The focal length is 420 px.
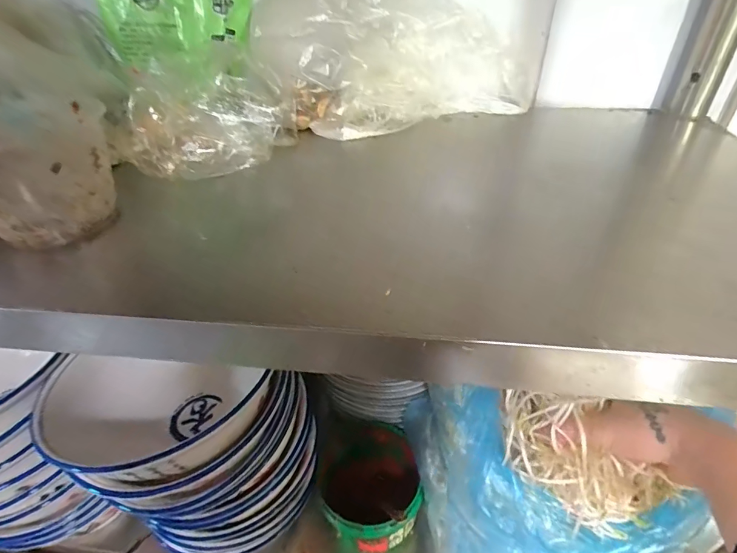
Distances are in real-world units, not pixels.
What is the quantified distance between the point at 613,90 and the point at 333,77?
336 mm

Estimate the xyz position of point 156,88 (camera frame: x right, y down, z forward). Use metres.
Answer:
(-0.179, -0.158, 0.352)

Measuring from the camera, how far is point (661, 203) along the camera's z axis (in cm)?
52.1

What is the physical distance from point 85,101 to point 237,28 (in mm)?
200

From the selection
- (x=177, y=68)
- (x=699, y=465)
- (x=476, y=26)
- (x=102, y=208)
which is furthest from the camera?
(x=476, y=26)

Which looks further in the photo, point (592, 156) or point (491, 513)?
point (592, 156)

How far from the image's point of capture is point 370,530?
1.568ft

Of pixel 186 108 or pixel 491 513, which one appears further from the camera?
pixel 186 108

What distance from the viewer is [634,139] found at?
504mm

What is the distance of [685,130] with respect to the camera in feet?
1.562

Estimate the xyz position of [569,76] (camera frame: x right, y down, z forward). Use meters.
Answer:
(0.242, -0.241, 0.502)

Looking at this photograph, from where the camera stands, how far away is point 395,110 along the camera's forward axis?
480 millimetres

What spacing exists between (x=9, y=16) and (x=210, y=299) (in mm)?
324

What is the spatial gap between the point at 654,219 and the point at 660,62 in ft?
0.598

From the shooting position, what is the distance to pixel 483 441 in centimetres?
37.1

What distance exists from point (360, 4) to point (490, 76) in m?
0.176

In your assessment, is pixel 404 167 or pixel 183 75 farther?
pixel 404 167

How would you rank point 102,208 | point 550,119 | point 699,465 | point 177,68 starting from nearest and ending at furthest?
point 699,465 → point 102,208 → point 177,68 → point 550,119

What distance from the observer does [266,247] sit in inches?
21.21

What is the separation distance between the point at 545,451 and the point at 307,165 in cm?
35.6

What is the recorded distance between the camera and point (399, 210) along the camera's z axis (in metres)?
0.534

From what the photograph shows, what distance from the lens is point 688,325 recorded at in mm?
527

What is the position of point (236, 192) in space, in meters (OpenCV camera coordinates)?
(-0.146, -0.092, 0.459)
